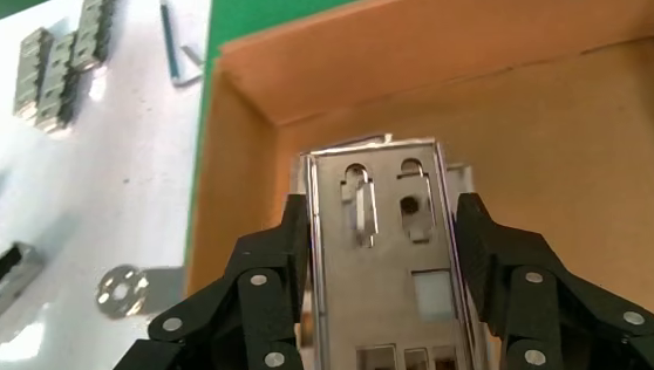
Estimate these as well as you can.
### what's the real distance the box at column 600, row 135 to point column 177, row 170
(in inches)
About 13.0 in.

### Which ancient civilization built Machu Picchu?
The Inca

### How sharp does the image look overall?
It is somewhat soft and grainy, with no crisp fine detail.

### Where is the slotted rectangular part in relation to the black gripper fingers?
It is held between the two black gripper fingers.

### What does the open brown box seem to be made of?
Cardboard

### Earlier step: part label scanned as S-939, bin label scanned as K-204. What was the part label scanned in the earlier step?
S-939

